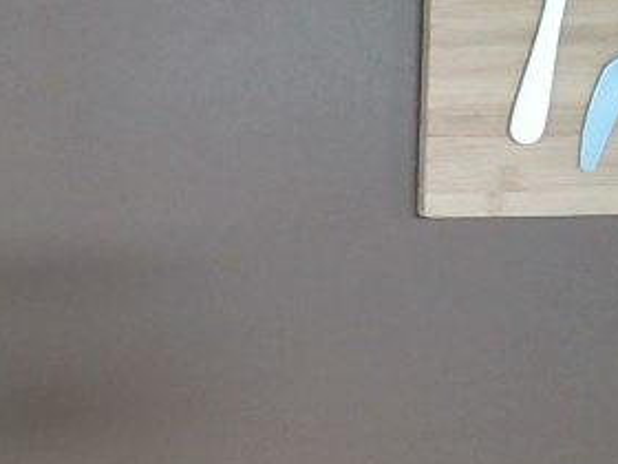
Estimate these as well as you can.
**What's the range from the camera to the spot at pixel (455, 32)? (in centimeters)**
Around 60.1 centimeters

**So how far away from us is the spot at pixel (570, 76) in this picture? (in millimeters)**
Around 615 millimeters

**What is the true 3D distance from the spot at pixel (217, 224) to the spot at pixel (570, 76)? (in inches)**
Around 10.1 inches

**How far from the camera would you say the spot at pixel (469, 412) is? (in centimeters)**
Around 64.1 centimeters

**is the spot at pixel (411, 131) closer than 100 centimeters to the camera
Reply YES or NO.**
YES

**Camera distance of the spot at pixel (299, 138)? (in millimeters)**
Around 601 millimeters

